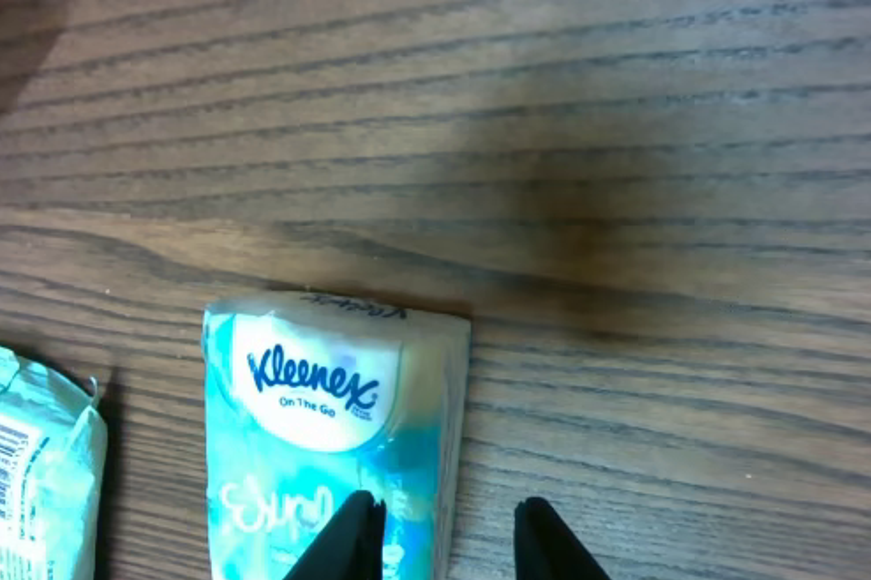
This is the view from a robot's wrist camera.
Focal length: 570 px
Query: Is the Kleenex pack at (334, 369) right of the gripper or left of it?
Result: left
Query: Is the green packet at (4, 425) right of the gripper or left of it?
Result: left
Query: How far ahead of the fingertips, along the approach axis, is the Kleenex pack at (334, 369) (millimeters)?
Result: 22 millimeters
Query: What forward advance puts the fingertips level with the green packet at (4, 425) (millimeters)?
Result: 46 millimeters
